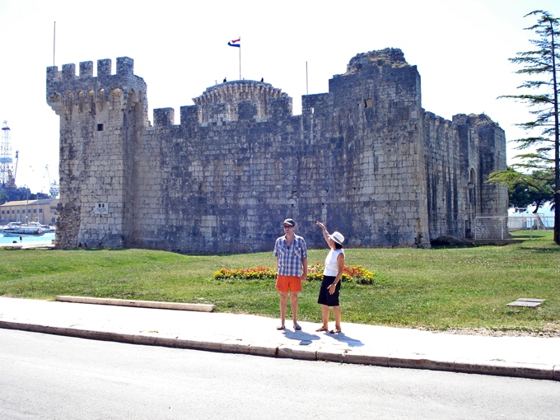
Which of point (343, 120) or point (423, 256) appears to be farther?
point (343, 120)

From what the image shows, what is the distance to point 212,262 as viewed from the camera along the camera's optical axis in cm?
2016

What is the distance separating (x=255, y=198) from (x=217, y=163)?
8.98 ft

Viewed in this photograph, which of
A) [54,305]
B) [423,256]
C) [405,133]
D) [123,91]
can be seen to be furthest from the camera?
[123,91]

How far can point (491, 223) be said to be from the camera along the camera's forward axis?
32.6m

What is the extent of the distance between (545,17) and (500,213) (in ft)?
46.6

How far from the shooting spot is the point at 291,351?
7.99 metres

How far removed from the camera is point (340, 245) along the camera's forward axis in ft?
29.9

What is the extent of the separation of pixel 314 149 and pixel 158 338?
679 inches

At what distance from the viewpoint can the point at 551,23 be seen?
23094mm

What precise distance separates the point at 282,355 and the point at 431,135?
66.1ft

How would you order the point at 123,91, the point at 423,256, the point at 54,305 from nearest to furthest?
the point at 54,305, the point at 423,256, the point at 123,91

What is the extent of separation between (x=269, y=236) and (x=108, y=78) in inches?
459

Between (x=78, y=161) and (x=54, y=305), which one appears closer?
(x=54, y=305)

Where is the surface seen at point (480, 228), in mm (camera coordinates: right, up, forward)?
(11129, -1028, 31594)

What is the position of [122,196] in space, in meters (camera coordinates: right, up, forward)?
(-7.89, 0.68, 28.48)

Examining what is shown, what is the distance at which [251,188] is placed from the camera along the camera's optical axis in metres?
26.6

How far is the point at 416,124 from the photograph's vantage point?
2242cm

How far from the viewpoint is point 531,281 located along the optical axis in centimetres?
1306

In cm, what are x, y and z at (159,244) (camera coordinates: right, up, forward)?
(-609, -173, 2873)

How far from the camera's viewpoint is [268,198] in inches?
1032

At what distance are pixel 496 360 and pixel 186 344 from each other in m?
4.43

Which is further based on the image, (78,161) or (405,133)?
(78,161)
